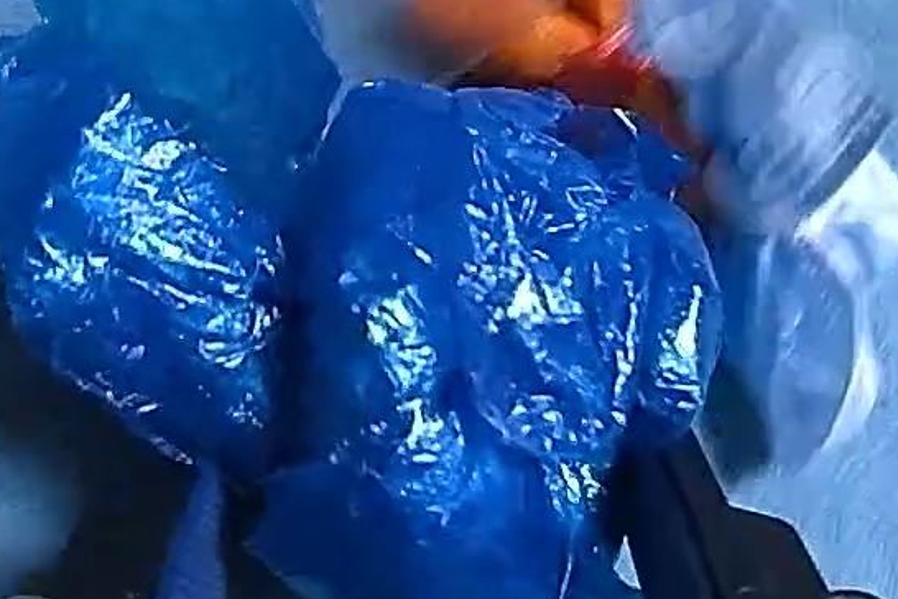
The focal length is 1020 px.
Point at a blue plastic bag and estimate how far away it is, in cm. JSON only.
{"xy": [504, 301], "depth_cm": 9.8}
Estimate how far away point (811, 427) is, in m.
0.145
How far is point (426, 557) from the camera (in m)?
0.094
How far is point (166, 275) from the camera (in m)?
0.101
